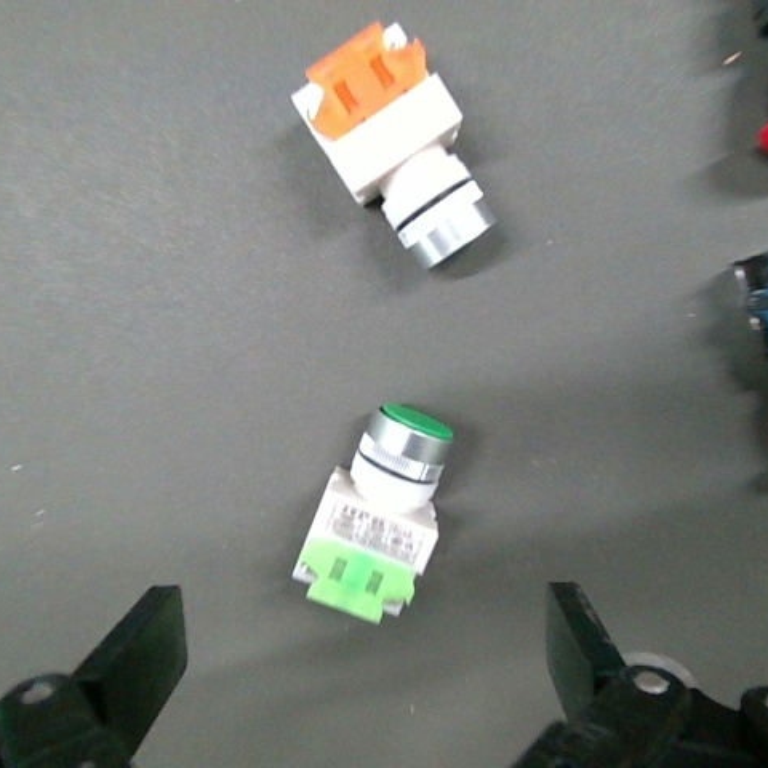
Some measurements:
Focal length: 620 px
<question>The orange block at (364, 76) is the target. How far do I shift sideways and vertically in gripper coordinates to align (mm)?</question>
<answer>left: 1 mm, up: 146 mm</answer>
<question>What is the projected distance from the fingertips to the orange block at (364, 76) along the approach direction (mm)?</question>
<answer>approximately 15 mm</answer>
